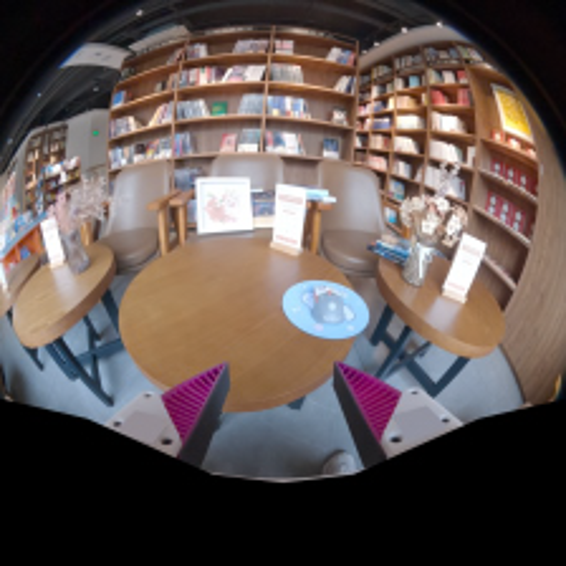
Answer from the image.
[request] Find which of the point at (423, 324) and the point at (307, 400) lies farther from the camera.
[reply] The point at (307, 400)
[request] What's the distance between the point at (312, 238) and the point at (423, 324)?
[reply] 0.705 metres
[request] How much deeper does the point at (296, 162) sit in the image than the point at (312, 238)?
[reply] 1.030 metres
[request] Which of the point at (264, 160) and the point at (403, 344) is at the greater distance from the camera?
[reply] The point at (264, 160)
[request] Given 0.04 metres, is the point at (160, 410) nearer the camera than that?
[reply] No
